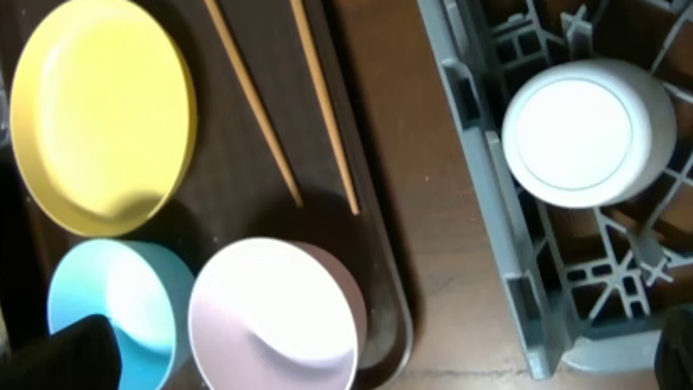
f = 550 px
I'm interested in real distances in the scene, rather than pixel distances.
range point <475, 110> to point <643, 300>: 5.8 inches
range point <402, 286> to point <411, 194>: 2.4 inches
range point <206, 276> to point <7, 162>: 10.2 inches
camera range to point <402, 286>: 13.9 inches
camera distance point <206, 276> minus point <475, 110>: 4.9 inches
point <7, 162> depth value: 19.3 inches
